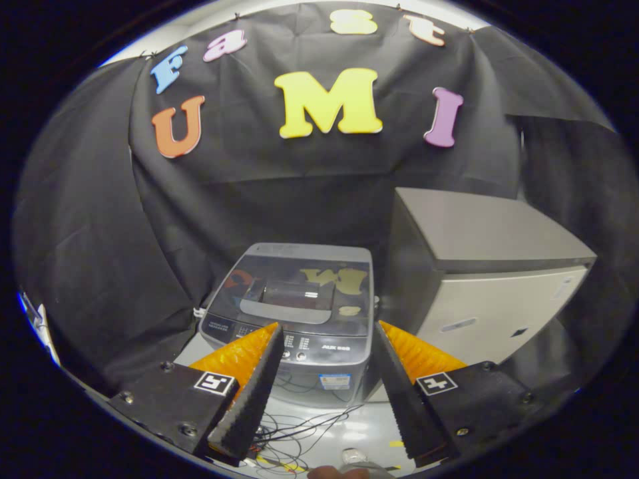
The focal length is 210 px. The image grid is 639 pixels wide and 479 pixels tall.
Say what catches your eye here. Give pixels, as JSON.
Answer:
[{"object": "matte grey cabinet", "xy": [486, 279]}, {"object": "washing machine", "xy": [299, 320]}]

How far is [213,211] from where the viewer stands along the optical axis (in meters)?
0.658

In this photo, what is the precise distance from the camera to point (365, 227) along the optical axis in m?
0.605

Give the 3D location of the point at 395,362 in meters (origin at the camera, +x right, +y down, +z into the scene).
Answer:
(0.038, 0.072, 0.087)

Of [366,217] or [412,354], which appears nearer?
[412,354]

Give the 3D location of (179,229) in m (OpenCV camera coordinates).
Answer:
(-0.564, -0.046, 0.725)

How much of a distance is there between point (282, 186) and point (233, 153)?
18.8cm

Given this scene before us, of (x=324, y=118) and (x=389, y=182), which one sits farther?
(x=389, y=182)

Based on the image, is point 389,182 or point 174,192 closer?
point 389,182

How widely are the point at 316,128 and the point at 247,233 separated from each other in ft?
1.396

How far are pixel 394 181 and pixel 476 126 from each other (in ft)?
1.054

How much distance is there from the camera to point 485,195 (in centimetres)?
48.9

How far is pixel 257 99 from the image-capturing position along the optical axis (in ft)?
1.356

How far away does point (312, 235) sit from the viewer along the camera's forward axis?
0.644 m

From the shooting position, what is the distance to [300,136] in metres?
0.481

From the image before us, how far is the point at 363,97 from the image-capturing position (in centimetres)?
38.8

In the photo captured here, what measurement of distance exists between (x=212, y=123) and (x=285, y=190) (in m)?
0.336

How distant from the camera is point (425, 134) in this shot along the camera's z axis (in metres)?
0.430
